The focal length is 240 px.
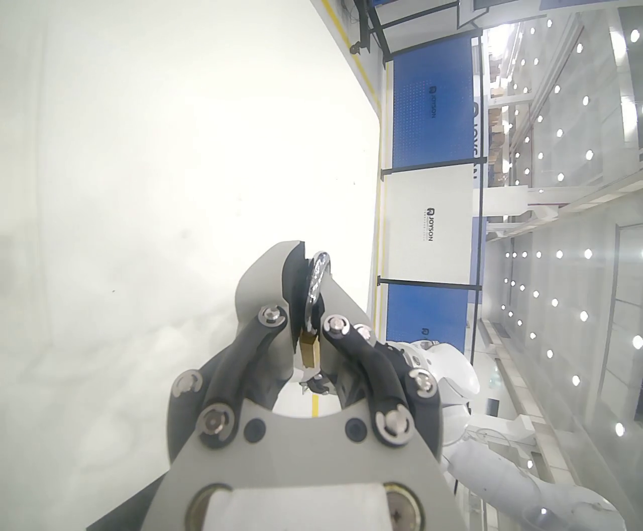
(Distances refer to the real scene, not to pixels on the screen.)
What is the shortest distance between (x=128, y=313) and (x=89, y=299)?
28 mm

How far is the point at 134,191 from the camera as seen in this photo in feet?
0.558

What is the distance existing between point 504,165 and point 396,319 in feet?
14.188

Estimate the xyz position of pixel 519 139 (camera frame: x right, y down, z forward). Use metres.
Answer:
(4.246, -2.578, 4.606)

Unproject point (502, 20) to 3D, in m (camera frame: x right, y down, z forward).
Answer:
(2.021, -2.593, 2.214)

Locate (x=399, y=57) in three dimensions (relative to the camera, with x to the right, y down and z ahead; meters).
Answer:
(1.116, -2.651, 2.901)

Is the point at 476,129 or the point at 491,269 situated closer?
the point at 476,129

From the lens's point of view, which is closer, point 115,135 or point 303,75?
point 115,135

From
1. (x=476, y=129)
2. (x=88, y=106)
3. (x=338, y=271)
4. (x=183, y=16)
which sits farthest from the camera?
(x=476, y=129)

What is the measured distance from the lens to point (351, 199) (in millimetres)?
557

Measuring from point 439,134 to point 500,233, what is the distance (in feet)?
10.667

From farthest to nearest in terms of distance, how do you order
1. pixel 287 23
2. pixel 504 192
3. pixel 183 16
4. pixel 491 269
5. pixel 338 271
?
1. pixel 491 269
2. pixel 504 192
3. pixel 338 271
4. pixel 287 23
5. pixel 183 16

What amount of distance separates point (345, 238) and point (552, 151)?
575.0cm

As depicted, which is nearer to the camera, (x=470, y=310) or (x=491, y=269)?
(x=470, y=310)

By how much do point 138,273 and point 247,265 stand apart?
0.116 meters

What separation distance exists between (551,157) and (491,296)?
9.710 feet

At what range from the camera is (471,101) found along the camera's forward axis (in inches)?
101.60

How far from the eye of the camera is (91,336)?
154 millimetres

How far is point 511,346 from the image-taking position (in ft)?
15.706

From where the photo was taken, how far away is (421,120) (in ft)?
9.349

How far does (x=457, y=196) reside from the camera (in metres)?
2.711

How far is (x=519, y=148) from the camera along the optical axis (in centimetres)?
463.4

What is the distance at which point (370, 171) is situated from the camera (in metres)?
0.666
